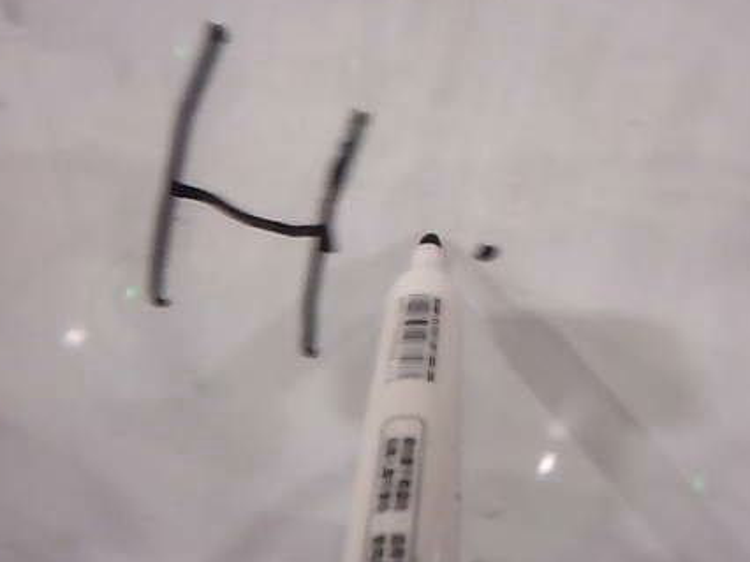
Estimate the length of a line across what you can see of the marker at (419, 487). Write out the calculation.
Physical size ≈ 1.4 cm
Edge pixels: (357, 482), (458, 491)
Size in pixels = sqrt((458 - 357)^2 + (491 - 482)^2) = 101 px
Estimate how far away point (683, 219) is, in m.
0.168
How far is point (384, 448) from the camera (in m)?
0.115
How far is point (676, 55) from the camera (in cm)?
15.6
